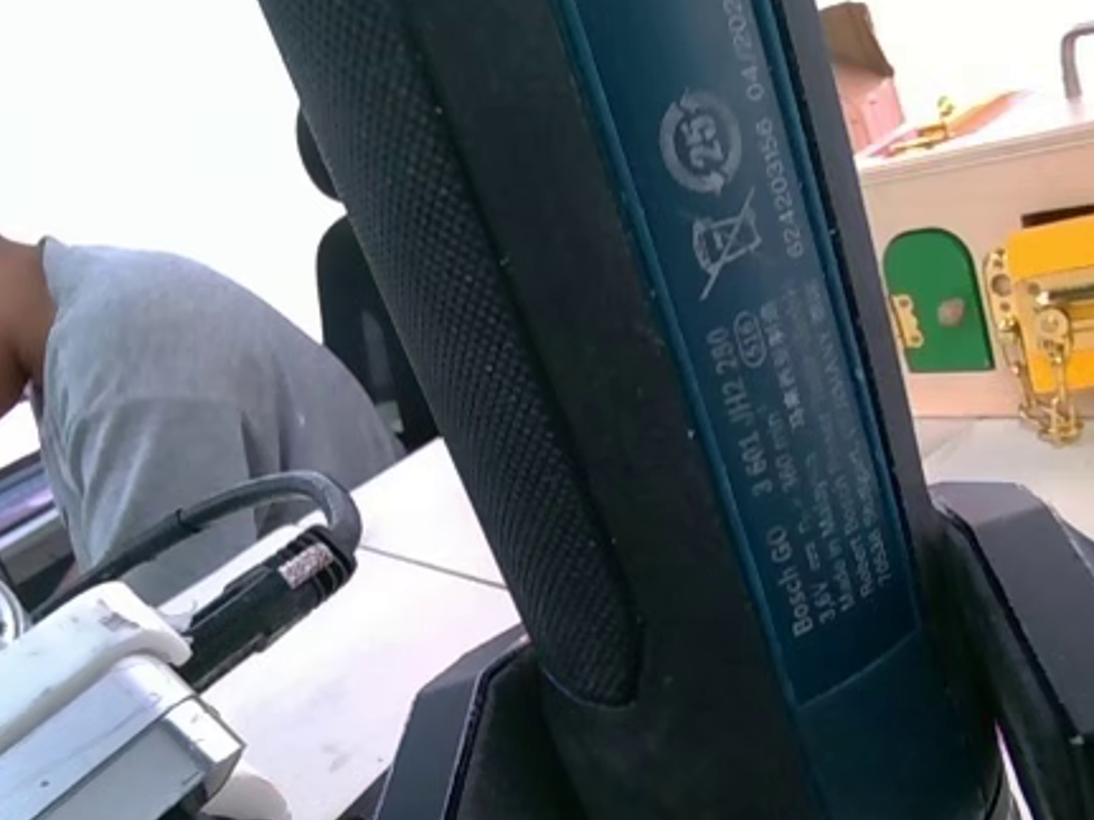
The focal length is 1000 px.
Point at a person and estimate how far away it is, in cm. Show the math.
Position in the image: (120, 399)
Endpoints: (70, 542), (152, 251)
Size in the image = √((152 − 70)² + (542 − 251)²) = 302 px
Physical size ≈ 27.2 cm
Depth = focal length × physical size / size in the image = 1000 × 27.2 / 302 = 90.1 cm
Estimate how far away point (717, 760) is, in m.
0.070
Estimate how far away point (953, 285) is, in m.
0.432
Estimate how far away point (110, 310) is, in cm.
84.6
